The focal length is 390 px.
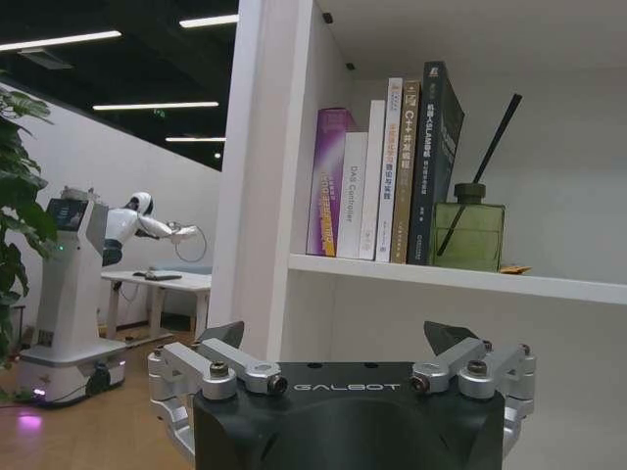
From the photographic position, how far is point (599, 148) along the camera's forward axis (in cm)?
57.4

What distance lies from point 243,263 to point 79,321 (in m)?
2.10

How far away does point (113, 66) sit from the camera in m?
6.05

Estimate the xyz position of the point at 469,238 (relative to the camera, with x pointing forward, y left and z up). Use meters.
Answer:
(0.509, -0.206, 0.002)

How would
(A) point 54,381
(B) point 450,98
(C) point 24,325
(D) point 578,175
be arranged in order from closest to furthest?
1. (B) point 450,98
2. (D) point 578,175
3. (A) point 54,381
4. (C) point 24,325

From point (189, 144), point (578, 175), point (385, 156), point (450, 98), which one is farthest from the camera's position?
point (189, 144)

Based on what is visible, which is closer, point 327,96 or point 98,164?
point 327,96

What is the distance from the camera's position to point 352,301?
675mm

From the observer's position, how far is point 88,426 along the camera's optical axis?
208.0cm

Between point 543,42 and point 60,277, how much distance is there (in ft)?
8.53

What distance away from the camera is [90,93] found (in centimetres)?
680.3

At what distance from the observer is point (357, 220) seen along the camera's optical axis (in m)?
0.50

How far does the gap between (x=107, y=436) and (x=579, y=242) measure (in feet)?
7.52

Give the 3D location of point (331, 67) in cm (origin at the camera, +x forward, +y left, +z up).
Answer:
(56.7, -2.6, 25.6)

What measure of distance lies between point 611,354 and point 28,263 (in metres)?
3.73

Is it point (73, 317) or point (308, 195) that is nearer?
point (308, 195)

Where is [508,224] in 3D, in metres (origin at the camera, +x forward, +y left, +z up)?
(0.607, -0.309, 0.024)

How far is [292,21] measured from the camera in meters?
0.74

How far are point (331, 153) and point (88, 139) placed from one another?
12.918ft

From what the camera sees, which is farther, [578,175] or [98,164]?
[98,164]

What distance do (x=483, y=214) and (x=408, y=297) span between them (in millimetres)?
203

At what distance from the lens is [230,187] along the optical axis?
76.4cm

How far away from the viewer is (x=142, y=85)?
6608mm
